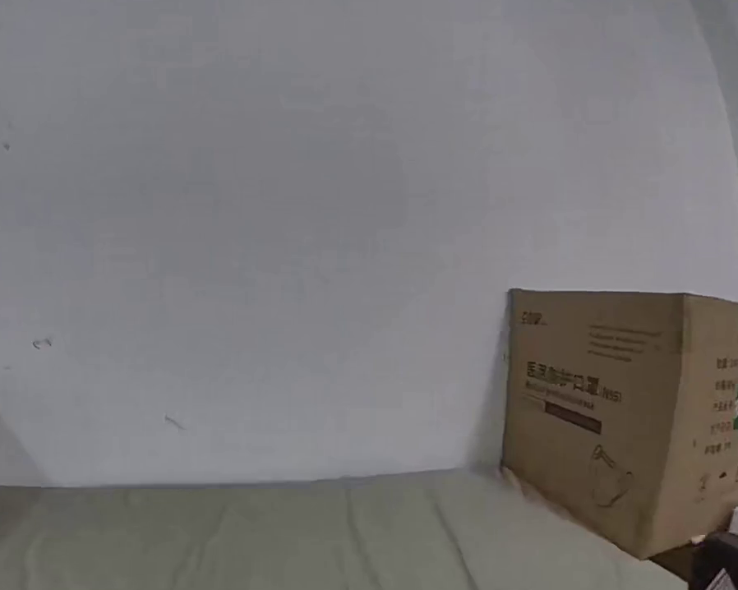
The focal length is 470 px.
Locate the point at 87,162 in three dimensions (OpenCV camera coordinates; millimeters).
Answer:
(-666, -364, 997)

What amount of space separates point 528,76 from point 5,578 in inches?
71.99

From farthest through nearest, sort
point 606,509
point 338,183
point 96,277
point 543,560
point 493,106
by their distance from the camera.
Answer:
point 493,106 → point 338,183 → point 96,277 → point 606,509 → point 543,560

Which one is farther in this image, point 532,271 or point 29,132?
point 532,271

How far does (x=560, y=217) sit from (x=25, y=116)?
1522 mm

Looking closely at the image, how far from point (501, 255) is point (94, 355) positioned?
3.677 feet

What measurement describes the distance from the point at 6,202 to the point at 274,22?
0.856 meters

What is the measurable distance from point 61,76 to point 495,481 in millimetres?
1559

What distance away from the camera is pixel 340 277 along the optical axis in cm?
118.1

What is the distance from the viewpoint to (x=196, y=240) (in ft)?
3.526

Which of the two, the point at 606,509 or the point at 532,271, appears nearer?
the point at 606,509

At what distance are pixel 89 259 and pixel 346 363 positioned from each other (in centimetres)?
69.4

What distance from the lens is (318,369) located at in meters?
1.159

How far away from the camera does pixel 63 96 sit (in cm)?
97.9

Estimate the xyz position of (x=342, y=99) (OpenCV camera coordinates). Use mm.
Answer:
(-43, -519, 1196)

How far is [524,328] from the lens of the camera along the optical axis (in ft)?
4.158

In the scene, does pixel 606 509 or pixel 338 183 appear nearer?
pixel 606 509

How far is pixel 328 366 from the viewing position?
1.167m

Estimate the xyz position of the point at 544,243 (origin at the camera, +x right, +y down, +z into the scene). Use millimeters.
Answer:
(529, -164, 1373)

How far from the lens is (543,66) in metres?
1.394

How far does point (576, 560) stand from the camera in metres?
0.746

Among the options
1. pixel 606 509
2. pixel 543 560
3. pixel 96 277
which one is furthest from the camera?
pixel 96 277

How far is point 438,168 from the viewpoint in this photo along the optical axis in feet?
4.167
